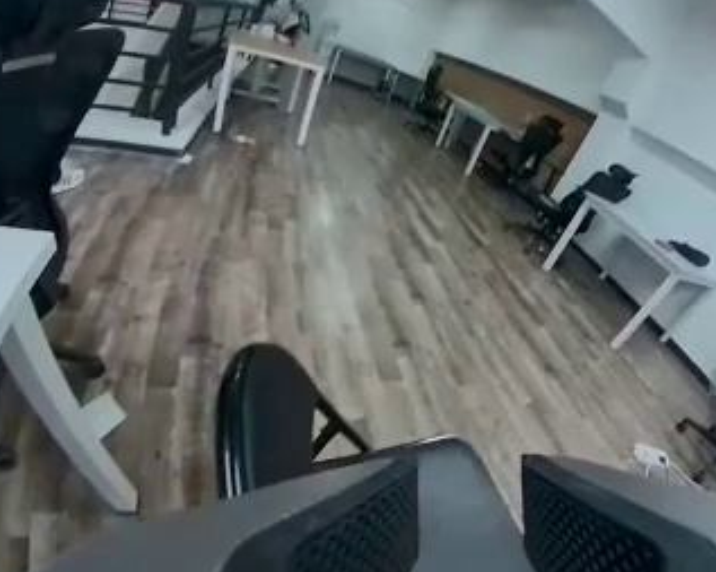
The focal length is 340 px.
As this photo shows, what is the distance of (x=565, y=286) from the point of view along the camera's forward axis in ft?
7.662

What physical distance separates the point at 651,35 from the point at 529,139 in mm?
1725

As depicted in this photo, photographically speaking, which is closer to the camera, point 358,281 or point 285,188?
point 358,281

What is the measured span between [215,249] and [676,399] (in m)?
2.858

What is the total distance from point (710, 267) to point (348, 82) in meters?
6.780

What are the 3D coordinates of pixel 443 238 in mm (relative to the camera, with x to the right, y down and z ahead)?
(605, -349, 2369)

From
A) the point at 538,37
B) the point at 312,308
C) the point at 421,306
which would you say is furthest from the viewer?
the point at 538,37

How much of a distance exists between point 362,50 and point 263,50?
443.4 cm

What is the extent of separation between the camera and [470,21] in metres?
5.031

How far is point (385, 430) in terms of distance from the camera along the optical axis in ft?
3.596

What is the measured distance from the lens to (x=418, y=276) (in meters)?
1.884

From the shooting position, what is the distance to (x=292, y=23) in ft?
17.687

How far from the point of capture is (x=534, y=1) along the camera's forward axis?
3599mm

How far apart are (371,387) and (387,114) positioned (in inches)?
215.38

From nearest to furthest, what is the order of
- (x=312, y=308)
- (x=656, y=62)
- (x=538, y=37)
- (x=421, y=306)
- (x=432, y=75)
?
1. (x=312, y=308)
2. (x=421, y=306)
3. (x=656, y=62)
4. (x=538, y=37)
5. (x=432, y=75)

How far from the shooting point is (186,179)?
2.024 meters

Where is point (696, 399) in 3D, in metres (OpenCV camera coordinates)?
(2.337, 0.850, 1.515)

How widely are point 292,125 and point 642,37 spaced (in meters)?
3.512

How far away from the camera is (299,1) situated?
534.2cm

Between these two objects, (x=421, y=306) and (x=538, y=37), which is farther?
(x=538, y=37)

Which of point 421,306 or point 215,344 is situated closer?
point 215,344

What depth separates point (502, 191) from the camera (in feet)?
13.103

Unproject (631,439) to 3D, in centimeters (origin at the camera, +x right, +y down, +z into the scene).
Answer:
(128.2, 78.7, 118.6)
